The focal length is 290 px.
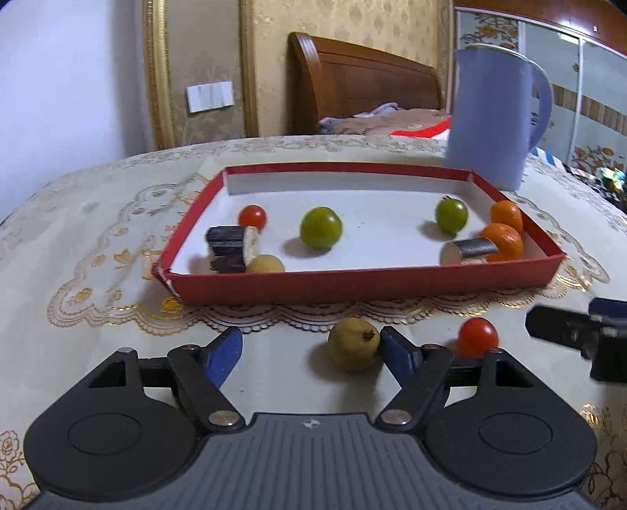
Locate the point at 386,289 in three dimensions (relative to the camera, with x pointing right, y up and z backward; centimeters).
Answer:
(4.9, -1.8, -18.4)

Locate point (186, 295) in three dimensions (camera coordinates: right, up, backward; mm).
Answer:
(-80, -22, -177)

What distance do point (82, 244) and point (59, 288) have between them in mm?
77

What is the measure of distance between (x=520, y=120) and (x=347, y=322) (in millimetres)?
439

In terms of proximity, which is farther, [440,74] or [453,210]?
[440,74]

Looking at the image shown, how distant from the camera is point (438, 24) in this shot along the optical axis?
190.8 centimetres

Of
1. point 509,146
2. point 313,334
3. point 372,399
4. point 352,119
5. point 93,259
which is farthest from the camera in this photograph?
point 352,119

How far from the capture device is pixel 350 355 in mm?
134

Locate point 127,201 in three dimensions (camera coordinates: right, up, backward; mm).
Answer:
(-254, 83, -345)

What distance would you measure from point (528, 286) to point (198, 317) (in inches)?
10.18

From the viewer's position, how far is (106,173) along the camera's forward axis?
1.563ft

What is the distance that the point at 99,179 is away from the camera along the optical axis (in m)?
0.449

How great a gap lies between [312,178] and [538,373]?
29.3cm

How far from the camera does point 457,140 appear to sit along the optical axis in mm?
403

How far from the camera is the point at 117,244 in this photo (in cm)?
25.7

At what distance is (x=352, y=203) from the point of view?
0.310 meters

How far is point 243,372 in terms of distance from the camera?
15.0 cm

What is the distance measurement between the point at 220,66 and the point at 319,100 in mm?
451

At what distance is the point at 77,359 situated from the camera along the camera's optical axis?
14.3 centimetres

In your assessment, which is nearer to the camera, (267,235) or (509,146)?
(267,235)

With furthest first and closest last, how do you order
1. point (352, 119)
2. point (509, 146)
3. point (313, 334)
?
point (352, 119)
point (509, 146)
point (313, 334)

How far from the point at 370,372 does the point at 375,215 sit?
17.7 cm

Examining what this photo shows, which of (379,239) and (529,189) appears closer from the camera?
(379,239)
